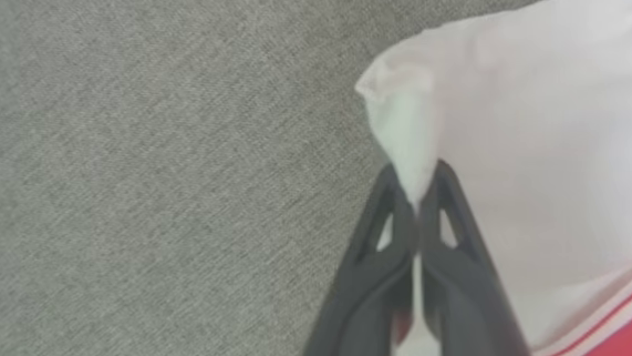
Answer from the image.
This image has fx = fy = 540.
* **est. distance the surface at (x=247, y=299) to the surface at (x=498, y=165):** 10 cm
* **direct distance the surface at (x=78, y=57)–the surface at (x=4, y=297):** 9 cm
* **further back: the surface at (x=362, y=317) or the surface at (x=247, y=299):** the surface at (x=247, y=299)
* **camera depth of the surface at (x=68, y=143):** 21 cm
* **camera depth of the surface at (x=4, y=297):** 22 cm
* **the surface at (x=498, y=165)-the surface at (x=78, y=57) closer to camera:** the surface at (x=498, y=165)
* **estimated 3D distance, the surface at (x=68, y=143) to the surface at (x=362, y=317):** 17 cm
